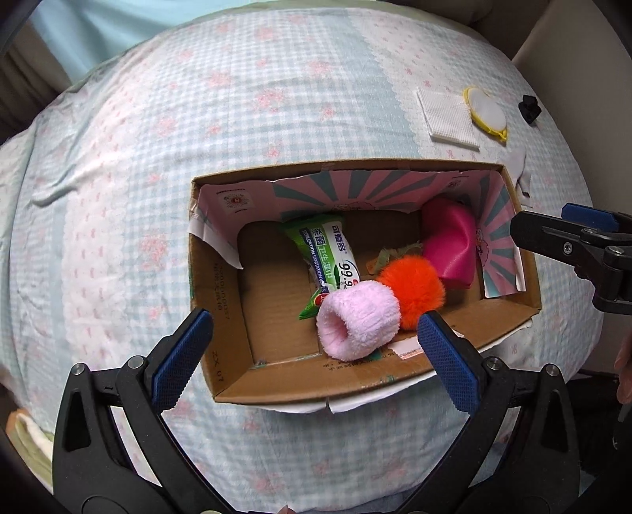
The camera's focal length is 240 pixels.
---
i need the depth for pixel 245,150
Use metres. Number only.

0.291

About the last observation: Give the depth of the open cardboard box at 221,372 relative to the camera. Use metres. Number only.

0.155

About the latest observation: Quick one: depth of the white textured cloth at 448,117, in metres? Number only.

0.320

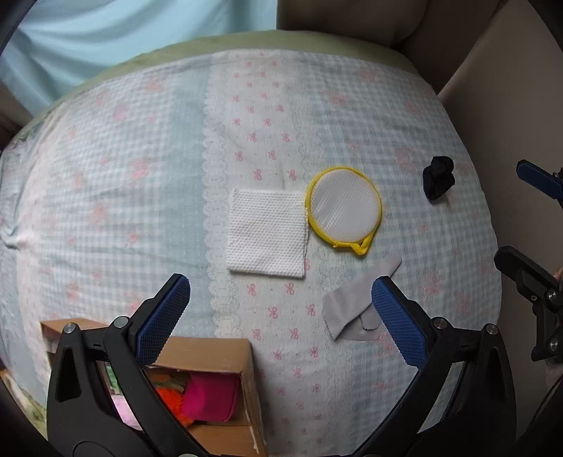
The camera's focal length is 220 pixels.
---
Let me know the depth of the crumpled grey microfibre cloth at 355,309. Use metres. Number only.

0.240

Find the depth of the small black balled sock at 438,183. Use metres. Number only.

0.281

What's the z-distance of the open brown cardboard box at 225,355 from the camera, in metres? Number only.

0.183

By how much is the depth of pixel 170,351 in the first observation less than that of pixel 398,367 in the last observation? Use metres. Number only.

0.159

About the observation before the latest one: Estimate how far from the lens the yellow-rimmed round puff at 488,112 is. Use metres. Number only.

0.317

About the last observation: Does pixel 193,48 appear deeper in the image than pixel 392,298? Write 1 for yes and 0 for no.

1

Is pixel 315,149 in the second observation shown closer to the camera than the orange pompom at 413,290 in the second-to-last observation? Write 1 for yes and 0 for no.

0

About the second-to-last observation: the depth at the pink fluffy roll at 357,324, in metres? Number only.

0.167

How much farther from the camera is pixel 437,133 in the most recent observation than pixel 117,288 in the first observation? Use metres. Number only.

0.097

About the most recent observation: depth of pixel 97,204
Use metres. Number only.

0.268

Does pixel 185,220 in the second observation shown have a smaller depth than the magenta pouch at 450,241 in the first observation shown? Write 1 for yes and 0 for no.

0

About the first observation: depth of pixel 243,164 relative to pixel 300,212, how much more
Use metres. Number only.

0.037

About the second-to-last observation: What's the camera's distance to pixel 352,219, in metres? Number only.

0.271

